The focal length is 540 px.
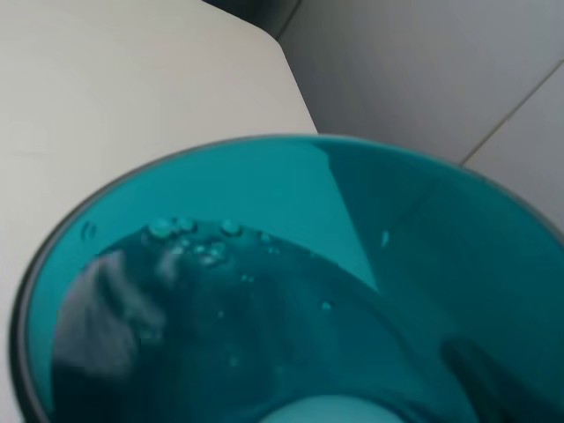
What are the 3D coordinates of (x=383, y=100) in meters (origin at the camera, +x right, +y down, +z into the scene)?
(0.098, -0.111, 0.530)

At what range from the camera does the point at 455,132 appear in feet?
1.542

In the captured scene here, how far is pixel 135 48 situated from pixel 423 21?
25.4cm

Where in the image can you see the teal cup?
(265,292)

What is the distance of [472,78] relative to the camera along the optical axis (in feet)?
1.485

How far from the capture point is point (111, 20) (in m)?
0.422

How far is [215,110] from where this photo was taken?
1.358 ft

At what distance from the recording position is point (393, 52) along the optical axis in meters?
0.514

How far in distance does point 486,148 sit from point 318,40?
23.3 cm

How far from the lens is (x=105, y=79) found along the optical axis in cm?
36.8

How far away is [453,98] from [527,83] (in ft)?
0.218

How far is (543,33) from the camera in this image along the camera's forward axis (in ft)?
1.319

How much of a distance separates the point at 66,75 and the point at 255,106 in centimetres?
15.4

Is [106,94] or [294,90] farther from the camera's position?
[294,90]

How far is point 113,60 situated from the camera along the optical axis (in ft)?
1.272

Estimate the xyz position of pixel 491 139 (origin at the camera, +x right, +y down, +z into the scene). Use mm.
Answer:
(170, -60, 443)
